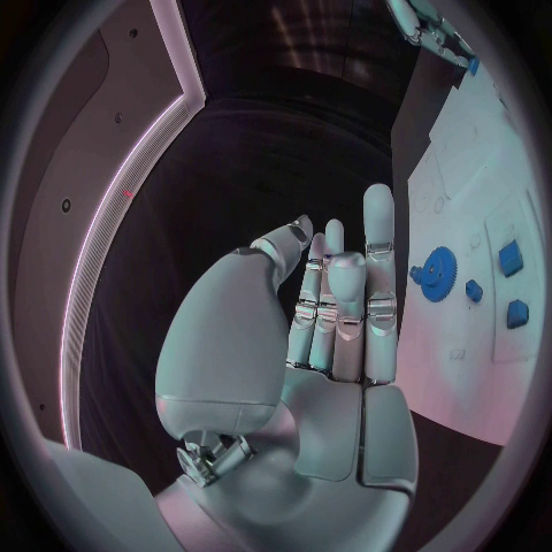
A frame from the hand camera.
Of the point at x=186, y=198 and the point at x=316, y=224, which is a longer way from the camera?
A. the point at x=186, y=198 B. the point at x=316, y=224
=> A.
Please report the distance between the lens and the point at x=383, y=154.
A. 28.4 in B. 44.0 in C. 68.0 in
=> A.
depth of the point at x=307, y=166
A. 9.5 in B. 28.5 in C. 16.4 in D. 49.4 in
=> B.
What distance is there between the point at x=316, y=224 and the point at x=137, y=284?
A. 62.4 in B. 39.0 in
=> B.
Give me the direct distance from the point at x=186, y=198 to the point at x=337, y=130.
A. 38.1 in B. 24.2 in
=> A.
Using depth, how far is the point at x=383, y=154 from the point at x=307, y=166?
A. 39.0 in B. 20.3 in
=> B.
